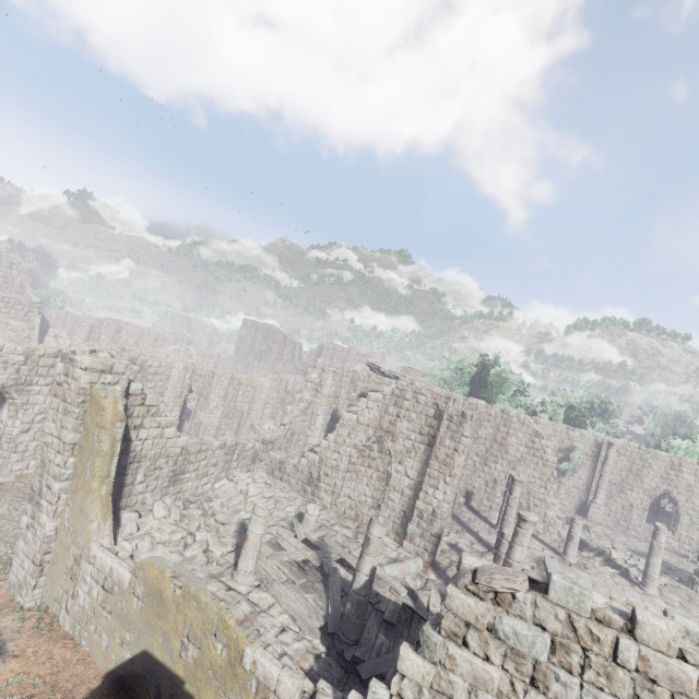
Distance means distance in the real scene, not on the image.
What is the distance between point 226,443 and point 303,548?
241 inches

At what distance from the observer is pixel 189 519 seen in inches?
489

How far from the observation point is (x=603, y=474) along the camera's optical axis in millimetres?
28297

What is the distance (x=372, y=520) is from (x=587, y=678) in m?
5.20

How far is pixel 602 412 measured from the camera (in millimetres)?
38250

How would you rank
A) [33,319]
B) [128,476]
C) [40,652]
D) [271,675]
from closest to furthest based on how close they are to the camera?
[271,675], [40,652], [128,476], [33,319]

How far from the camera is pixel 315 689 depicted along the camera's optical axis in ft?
22.8

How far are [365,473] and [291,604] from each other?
7348 mm

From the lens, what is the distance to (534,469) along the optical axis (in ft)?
73.6

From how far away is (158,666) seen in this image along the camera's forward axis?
794 cm

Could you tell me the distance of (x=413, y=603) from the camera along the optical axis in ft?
36.8

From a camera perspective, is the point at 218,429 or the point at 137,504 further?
the point at 218,429

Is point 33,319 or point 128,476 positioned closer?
point 128,476

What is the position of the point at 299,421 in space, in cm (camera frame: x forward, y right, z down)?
(2184, -311, 447)

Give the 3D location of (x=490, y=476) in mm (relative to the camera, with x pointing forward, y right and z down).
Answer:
(23391, 9466, 8516)

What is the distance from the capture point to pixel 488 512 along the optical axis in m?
23.1

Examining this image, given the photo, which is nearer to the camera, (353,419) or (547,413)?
(353,419)

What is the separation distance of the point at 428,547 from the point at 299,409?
10412 millimetres

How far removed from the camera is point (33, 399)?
17.0 meters

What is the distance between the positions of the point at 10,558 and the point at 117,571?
6189 mm

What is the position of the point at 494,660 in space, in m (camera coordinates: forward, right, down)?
(5.44, 2.25, 4.83)

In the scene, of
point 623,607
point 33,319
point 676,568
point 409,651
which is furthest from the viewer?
point 33,319

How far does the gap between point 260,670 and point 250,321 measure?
50.5 m
